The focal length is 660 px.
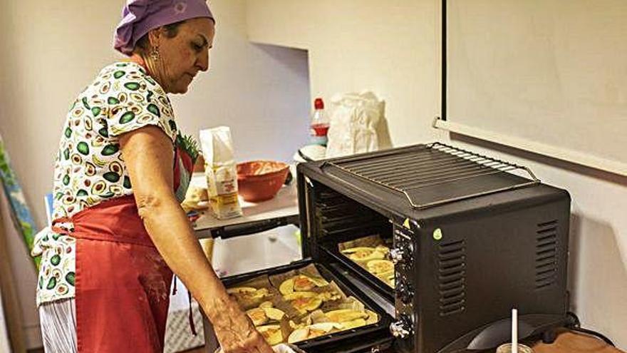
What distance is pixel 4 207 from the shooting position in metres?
2.70

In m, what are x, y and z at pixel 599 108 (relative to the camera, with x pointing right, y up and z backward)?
(0.49, 0.12, -1.11)

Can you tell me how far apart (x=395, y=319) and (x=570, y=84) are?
52cm

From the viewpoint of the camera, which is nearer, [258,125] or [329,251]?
[329,251]

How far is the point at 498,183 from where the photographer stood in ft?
3.85

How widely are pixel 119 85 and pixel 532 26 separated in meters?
0.77

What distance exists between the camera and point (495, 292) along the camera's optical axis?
1086 millimetres

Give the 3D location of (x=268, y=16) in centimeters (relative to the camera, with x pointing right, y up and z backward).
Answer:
(-18, 66, -272)

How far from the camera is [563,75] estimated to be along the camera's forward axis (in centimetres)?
118

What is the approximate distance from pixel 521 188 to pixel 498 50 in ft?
1.13

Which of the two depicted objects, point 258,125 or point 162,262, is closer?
point 162,262

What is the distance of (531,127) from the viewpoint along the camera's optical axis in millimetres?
1277

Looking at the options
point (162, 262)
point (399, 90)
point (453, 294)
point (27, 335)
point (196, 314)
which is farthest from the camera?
point (27, 335)

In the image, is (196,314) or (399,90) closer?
(399,90)

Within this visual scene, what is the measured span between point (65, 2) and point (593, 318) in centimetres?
235

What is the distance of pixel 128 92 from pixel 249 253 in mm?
1708

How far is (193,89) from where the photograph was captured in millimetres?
2920

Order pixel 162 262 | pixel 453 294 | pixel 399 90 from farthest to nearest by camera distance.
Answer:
1. pixel 399 90
2. pixel 162 262
3. pixel 453 294

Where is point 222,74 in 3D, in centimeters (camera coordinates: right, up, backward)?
(-41, 46, -296)

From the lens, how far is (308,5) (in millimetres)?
2318

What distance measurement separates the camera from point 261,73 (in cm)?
301

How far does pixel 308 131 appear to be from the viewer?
3104 mm

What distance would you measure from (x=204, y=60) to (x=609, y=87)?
729mm
